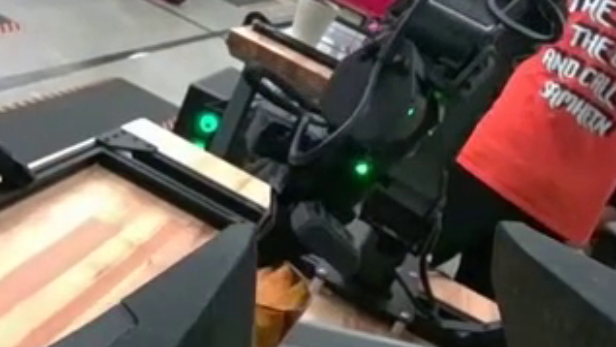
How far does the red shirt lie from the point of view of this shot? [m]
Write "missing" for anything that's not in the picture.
1.21 meters
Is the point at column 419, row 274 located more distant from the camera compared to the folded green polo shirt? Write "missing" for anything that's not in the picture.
missing
